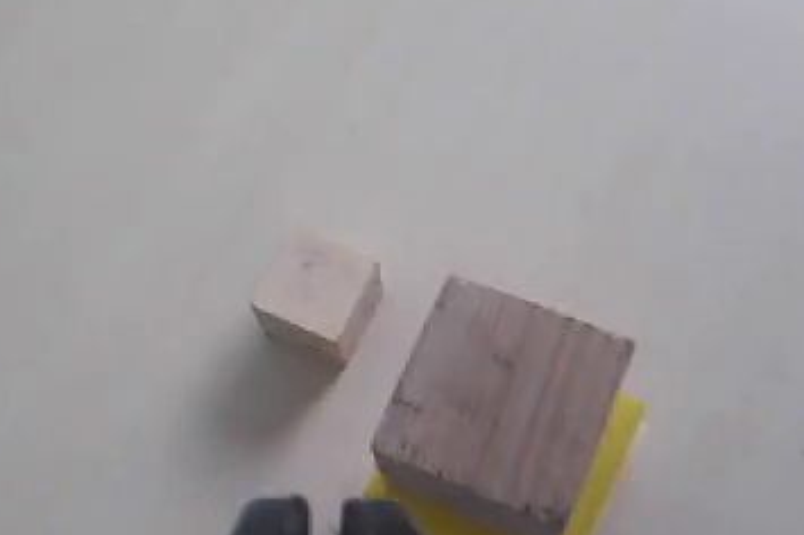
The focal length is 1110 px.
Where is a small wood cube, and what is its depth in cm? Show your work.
Pixel: (313, 302)
Edge pixels: (268, 274), (370, 318)
Size in the image = √((370 - 268)² + (318 - 274)²) = 111 px
Real size ≈ 4.6 cm
Distance from the camera = focal length × real size / size in the image = 1110 × 4.6 / 111 = 46.0 cm
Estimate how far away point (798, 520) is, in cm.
42.9
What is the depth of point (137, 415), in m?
0.479
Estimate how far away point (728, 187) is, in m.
0.478
